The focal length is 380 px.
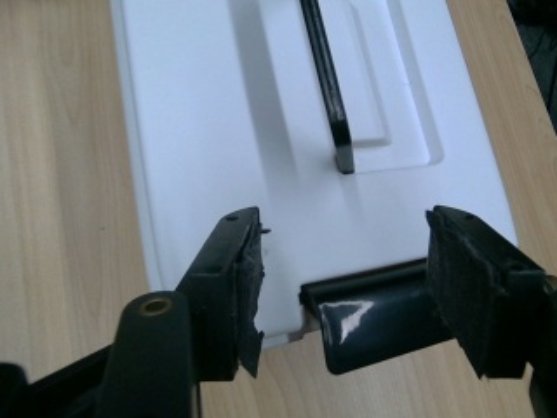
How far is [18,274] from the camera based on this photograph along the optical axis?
10.46 inches

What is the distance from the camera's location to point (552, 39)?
52.98 inches

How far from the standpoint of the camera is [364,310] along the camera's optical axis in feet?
0.480

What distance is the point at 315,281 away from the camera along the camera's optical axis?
0.505 feet

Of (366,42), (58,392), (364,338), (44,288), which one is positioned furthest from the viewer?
(44,288)

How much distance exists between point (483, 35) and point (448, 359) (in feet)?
1.154

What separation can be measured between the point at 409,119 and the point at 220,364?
158 mm

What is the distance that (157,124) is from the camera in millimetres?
160

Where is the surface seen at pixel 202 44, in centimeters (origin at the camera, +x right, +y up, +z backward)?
(-3.3, 7.4, -17.2)

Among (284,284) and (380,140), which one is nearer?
(284,284)

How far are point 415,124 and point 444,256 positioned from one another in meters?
0.118

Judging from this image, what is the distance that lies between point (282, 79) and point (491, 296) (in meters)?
0.138

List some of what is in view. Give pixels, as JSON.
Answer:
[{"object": "handle", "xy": [328, 79]}]

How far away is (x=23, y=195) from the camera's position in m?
0.277

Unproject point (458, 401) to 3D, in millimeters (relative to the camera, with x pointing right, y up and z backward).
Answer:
(153, -164, -307)

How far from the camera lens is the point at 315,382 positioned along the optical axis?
288 millimetres

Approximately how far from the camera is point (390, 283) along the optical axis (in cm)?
15.2
